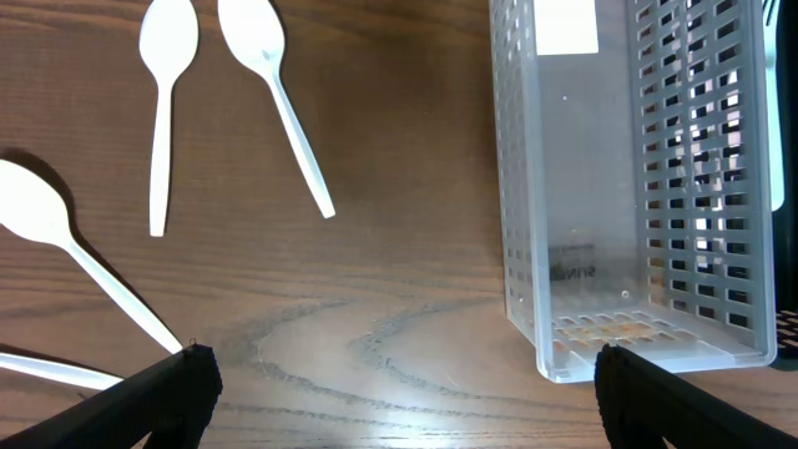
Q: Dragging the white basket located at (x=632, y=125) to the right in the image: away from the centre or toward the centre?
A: away from the centre
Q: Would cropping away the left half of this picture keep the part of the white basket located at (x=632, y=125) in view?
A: yes
